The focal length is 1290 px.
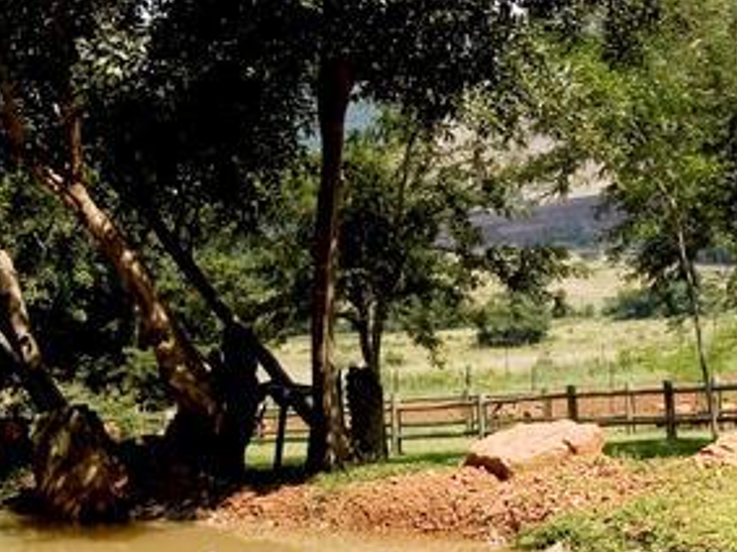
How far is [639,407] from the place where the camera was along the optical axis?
32447 millimetres

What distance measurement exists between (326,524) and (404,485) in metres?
1.02

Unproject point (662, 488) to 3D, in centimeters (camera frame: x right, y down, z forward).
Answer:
(319, 232, 1373)

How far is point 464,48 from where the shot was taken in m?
16.8

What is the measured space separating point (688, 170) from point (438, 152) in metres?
5.86

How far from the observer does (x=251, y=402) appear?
19973mm

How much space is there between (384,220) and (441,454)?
4350mm

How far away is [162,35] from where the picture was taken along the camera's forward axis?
17.7 m

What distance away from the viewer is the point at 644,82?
19021 mm

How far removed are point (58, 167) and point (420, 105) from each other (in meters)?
5.10

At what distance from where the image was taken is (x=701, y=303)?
74.5 feet

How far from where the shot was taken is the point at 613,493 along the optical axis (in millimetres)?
13946

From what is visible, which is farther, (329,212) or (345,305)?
(345,305)

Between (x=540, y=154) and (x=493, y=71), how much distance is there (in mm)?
5160

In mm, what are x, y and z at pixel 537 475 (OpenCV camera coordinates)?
(2017, 2365, 15235)

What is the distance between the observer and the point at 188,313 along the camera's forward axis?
1056 inches

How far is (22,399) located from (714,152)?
15.7 metres

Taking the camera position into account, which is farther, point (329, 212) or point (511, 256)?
point (511, 256)

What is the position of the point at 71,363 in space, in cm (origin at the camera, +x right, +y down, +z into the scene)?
(-544, 167, 2648)

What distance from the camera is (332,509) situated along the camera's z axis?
53.4 feet

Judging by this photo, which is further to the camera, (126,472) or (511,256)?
(511,256)
